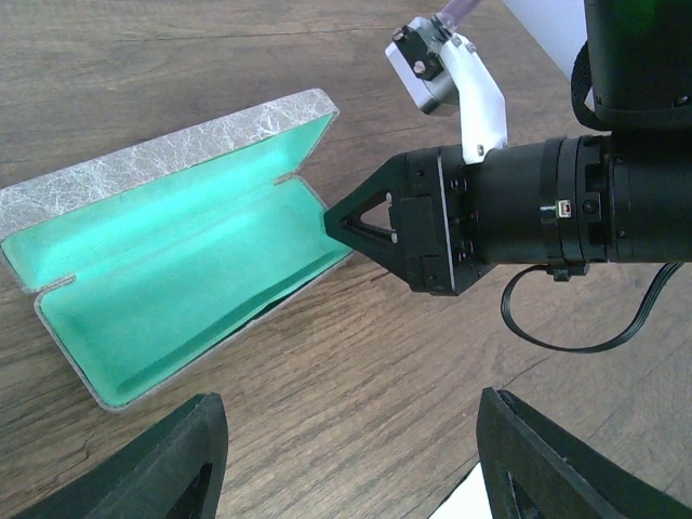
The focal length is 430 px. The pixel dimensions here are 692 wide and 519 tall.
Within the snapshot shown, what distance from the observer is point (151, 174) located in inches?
6.43

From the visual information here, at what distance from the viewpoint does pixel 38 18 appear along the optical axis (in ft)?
0.913

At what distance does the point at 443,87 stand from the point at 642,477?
0.297m

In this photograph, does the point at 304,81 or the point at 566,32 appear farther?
the point at 566,32

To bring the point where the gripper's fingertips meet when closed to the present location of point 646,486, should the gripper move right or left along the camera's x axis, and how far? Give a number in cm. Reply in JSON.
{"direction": "right", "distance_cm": 3.8}

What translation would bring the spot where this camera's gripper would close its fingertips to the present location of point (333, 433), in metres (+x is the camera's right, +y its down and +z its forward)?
(-0.010, 0.057, 0.132)

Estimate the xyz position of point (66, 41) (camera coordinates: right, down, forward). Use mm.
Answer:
(-189, -147, 278)

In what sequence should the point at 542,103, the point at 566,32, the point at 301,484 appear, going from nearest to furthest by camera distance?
the point at 301,484 → the point at 542,103 → the point at 566,32

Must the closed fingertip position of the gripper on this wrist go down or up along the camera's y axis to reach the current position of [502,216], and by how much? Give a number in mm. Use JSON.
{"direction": "up", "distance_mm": 55}

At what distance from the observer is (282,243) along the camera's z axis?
0.265 meters

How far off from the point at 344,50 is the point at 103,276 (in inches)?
11.55

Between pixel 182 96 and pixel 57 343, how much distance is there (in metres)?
0.186

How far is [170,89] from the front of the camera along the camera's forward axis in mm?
292

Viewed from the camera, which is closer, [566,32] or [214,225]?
[214,225]

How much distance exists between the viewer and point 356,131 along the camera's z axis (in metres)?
0.343

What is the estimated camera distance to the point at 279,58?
0.349 metres

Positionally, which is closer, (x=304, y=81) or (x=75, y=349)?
(x=75, y=349)

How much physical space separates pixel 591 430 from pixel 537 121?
1.049 ft

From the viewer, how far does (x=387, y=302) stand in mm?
279

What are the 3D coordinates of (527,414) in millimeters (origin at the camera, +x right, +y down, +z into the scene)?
(32, 28, 77)

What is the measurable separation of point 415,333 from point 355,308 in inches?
1.72

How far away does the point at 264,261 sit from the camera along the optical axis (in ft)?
0.841

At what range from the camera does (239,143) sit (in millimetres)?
187

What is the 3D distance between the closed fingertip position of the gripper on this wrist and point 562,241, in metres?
0.127

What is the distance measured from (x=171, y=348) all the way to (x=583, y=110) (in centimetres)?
21.4

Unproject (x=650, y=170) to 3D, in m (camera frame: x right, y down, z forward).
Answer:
(0.108, -0.034, 0.151)

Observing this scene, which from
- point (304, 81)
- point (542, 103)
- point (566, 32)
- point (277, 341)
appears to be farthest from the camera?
point (566, 32)
